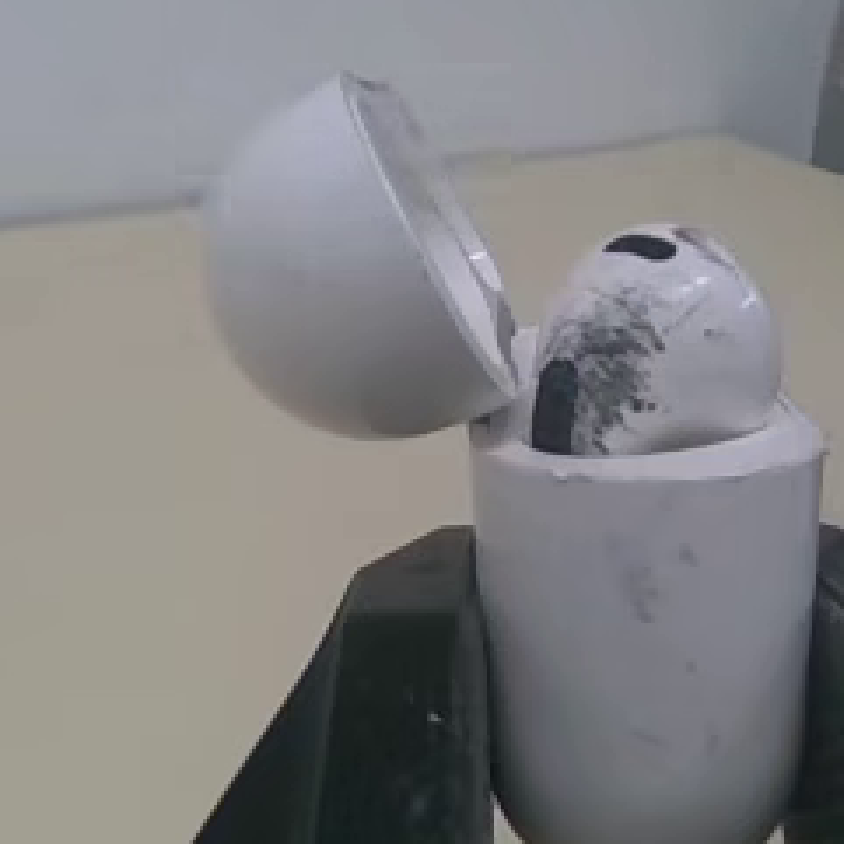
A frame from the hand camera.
(1) Looking at the picture, what's the actual width of the lid?
Solution: Roughly 0.6 inches
(2) What's the z-distance of the white case from the camera?
Solution: Roughly 2.9 inches
